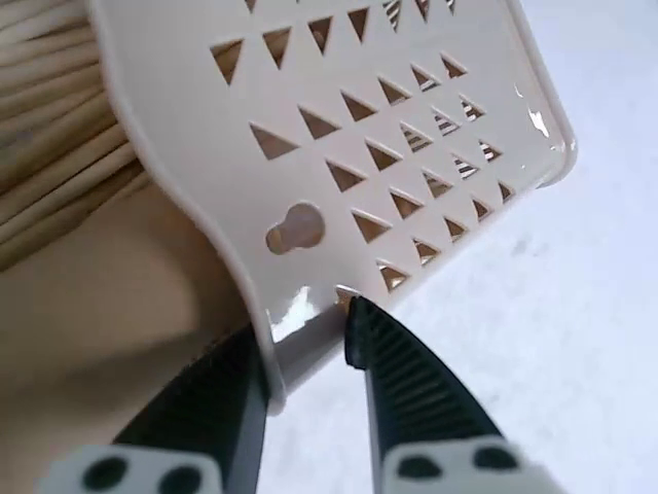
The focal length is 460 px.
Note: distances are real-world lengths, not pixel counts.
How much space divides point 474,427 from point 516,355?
184 millimetres

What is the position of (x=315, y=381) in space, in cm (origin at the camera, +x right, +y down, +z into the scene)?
(-1.1, 6.0, 20.8)

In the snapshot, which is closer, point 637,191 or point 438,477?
point 438,477

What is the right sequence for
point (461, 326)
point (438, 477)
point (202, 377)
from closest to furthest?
1. point (438, 477)
2. point (202, 377)
3. point (461, 326)

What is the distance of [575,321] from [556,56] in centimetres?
16.7

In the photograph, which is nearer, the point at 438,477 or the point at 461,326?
the point at 438,477

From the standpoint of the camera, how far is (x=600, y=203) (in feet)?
0.975

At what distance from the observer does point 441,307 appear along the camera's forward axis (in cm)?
23.8

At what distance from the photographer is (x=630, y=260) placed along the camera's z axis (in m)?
0.301

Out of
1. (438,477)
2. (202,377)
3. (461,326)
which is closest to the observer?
(438,477)

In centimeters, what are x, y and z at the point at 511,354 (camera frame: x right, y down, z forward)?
(9.3, 5.8, 25.2)

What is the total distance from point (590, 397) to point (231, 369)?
244 millimetres

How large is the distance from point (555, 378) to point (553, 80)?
182 millimetres

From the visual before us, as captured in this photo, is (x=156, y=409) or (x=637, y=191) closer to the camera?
(x=156, y=409)

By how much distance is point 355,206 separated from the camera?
0.147 metres

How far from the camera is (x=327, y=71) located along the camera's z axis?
0.153 meters

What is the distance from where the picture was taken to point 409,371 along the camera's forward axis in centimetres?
10.3

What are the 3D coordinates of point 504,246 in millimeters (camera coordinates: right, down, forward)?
(92, -1, 261)

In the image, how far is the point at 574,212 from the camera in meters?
0.287

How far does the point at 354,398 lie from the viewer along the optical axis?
213 mm

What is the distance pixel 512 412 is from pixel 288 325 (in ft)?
0.570

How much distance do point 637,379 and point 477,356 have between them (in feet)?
0.405

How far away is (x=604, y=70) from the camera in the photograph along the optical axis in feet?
1.030
